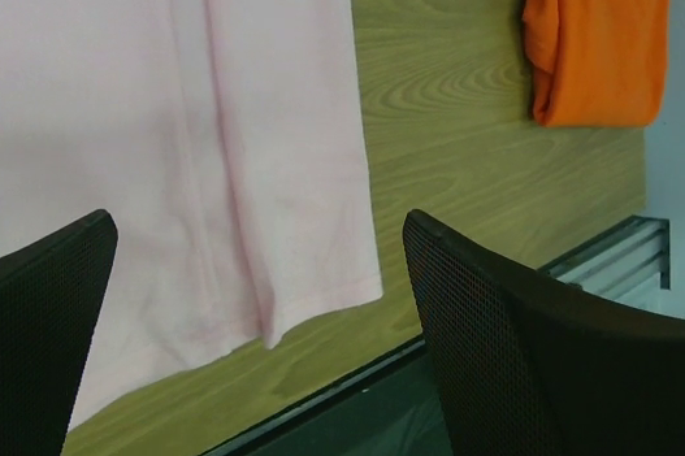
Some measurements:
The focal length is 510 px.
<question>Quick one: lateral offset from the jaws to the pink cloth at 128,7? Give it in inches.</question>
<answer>Approximately 3 in to the left.</answer>
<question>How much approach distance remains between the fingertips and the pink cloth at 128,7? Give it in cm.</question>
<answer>Approximately 14 cm.</answer>
